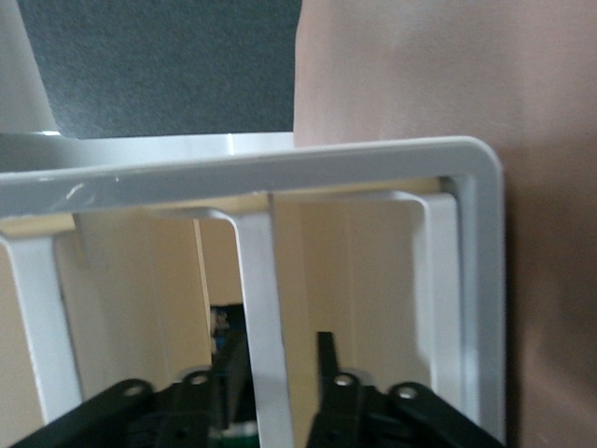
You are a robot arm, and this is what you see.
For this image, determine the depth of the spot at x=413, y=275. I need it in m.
0.151 metres.
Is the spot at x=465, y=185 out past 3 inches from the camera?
Yep.
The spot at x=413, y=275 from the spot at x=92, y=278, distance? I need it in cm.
12.4 centimetres.
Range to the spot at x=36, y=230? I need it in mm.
108 millimetres.
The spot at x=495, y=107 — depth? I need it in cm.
13.7 centimetres.
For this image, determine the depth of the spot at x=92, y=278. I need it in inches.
5.1 inches.
